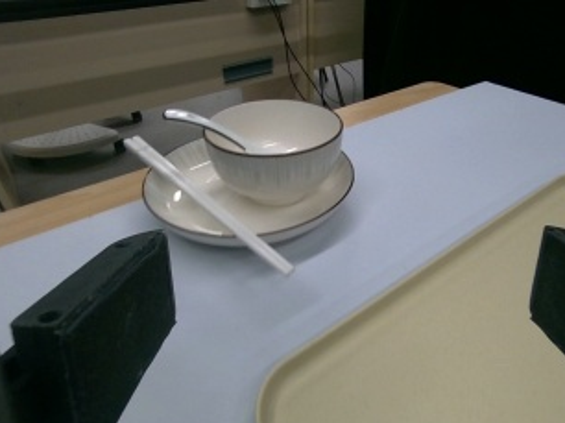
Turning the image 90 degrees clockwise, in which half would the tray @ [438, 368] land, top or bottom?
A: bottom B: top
A
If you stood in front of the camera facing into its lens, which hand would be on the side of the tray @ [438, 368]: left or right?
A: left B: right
A
